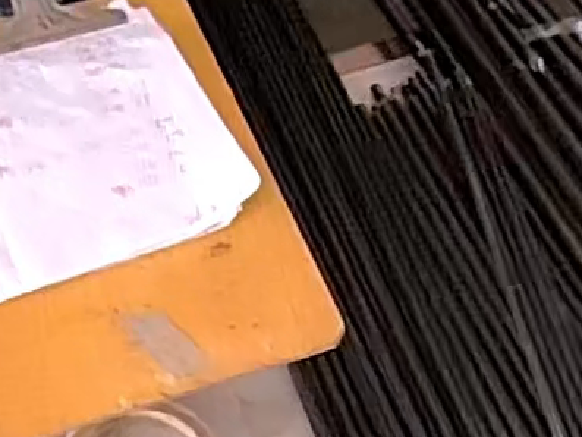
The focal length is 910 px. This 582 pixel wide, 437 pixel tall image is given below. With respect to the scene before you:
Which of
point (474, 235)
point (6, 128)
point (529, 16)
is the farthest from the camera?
point (529, 16)

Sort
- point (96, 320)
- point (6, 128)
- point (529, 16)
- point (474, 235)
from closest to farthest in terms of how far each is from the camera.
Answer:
point (96, 320) → point (6, 128) → point (474, 235) → point (529, 16)

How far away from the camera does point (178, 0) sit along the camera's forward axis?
0.585 m

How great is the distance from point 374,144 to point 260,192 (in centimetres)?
17.0

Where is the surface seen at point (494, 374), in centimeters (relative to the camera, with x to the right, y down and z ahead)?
(12.1, 9.3, 53.4)

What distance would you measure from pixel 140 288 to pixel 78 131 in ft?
0.366

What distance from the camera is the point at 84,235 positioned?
475mm

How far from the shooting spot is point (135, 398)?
0.427 m

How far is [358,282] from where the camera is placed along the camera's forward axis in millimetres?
570

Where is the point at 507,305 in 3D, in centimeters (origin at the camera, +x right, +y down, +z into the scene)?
(13.5, 5.4, 56.1)

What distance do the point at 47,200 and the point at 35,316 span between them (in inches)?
2.75

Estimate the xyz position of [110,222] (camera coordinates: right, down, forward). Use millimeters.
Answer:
(-96, 2, 480)

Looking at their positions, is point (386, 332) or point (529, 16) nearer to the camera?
point (386, 332)

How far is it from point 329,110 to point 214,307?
0.247 m

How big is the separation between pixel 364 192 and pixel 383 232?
1.35 inches

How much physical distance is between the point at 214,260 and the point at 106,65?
156 mm

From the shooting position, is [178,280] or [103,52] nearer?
[178,280]

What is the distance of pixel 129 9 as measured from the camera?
583 mm

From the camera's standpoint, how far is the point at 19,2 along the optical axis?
0.567 meters

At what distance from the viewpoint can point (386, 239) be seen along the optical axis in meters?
0.593

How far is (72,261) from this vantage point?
0.465 m

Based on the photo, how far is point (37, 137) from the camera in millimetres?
513

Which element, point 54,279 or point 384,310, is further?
point 384,310
